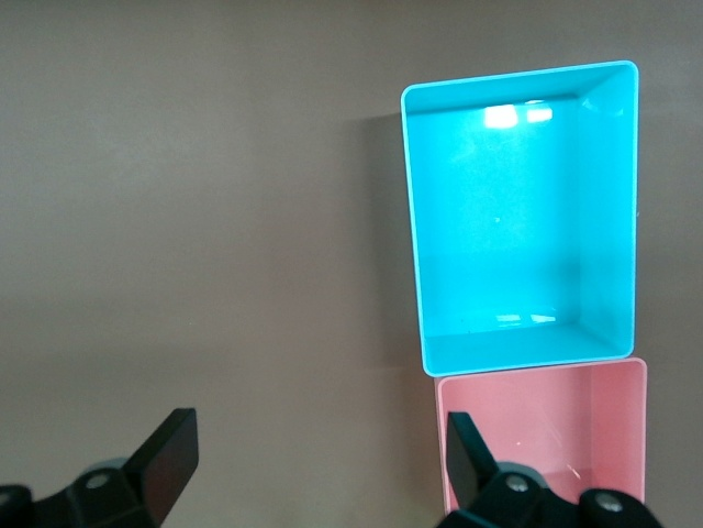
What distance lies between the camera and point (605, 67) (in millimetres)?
429

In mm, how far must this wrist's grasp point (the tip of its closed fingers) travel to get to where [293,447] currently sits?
508

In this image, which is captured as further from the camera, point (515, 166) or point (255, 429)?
point (255, 429)

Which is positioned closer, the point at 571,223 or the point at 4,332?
the point at 571,223

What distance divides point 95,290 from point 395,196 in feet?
1.420

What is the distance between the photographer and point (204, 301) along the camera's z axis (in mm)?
584

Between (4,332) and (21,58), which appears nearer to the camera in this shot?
(21,58)

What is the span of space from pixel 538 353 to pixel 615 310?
104 mm

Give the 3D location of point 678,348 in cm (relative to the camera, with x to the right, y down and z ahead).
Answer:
(45.0, 11.4, 58.5)

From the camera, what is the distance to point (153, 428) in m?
0.620

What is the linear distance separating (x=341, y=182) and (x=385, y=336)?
0.712 ft

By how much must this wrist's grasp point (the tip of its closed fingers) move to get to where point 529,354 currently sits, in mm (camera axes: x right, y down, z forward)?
(223, 47, 347)

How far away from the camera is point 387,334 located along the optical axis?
0.588 m

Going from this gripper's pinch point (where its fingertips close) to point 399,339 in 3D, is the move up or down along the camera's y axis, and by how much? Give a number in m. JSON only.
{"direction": "down", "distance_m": 0.042}

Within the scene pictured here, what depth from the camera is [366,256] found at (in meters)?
0.569

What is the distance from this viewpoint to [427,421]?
611mm

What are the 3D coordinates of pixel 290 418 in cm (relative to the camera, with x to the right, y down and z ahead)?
(-9.2, 22.1, 61.3)

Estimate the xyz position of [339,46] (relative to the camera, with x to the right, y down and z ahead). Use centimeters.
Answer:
(-1.8, -27.0, 52.2)

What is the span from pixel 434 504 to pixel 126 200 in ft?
2.029

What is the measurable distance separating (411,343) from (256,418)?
249mm

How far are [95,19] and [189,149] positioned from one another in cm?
18.9

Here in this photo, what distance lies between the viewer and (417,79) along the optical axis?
52.8cm

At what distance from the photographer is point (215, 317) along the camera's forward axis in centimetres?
58.8

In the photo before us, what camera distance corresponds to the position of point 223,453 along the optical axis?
2.053 feet

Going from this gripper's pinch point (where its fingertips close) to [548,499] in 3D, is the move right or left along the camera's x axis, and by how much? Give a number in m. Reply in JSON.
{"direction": "right", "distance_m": 0.058}
